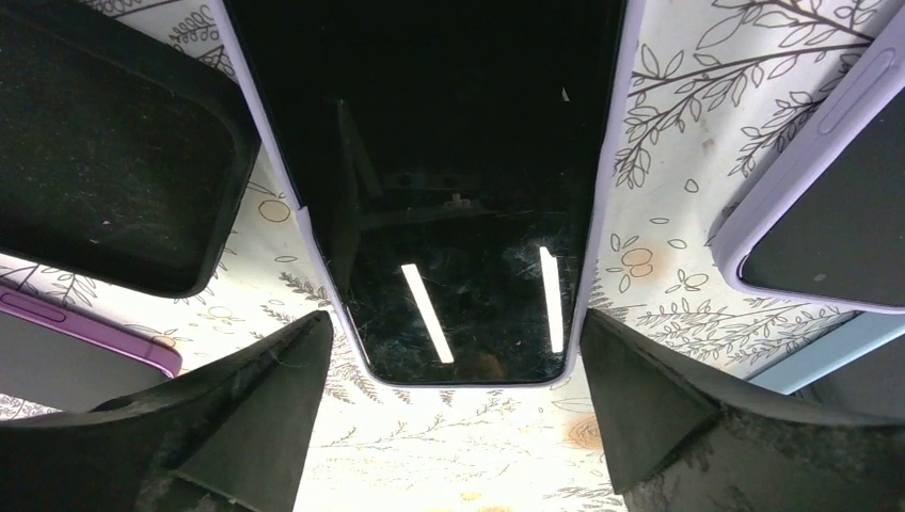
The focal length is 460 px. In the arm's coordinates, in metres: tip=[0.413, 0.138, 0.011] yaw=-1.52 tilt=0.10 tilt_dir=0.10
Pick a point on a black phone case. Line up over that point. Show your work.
Black phone case: pixel (130, 143)
Where the gripper would land: (454, 317)
Error right in the image ~ -0.074 m
Error up in the image ~ 0.064 m
Image right, in the arm's axes = (cos(yaw), sin(yaw)) = (cos(-1.52), sin(-1.52)) = (0.051, -0.999)
Image up, in the arm's axes = (-sin(yaw), cos(yaw)) = (0.999, 0.051)
Move = error right * image right + error up * image up = -0.074 * (0.051, -0.999) + 0.064 * (0.999, 0.051) = (0.060, 0.077) m
Goal = tip + move = (0.413, 0.138) + (0.060, 0.077) = (0.473, 0.215) m
Length of the move = sqrt(0.060**2 + 0.077**2) = 0.098 m
Lined up already (within 0.02 m)? 0.098 >= 0.02, so no
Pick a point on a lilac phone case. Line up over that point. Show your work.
Lilac phone case: pixel (872, 84)
Where the gripper would land: (454, 317)
Error right in the image ~ 0.083 m
Error up in the image ~ 0.079 m
Image right, in the arm's axes = (cos(yaw), sin(yaw)) = (cos(-1.52), sin(-1.52)) = (0.051, -0.999)
Image up, in the arm's axes = (-sin(yaw), cos(yaw)) = (0.999, 0.051)
Move = error right * image right + error up * image up = 0.083 * (0.051, -0.999) + 0.079 * (0.999, 0.051) = (0.083, -0.079) m
Goal = tip + move = (0.413, 0.138) + (0.083, -0.079) = (0.496, 0.059) m
Length of the move = sqrt(0.083**2 + (-0.079)**2) = 0.115 m
Lined up already (within 0.02 m)? 0.115 >= 0.02, so no
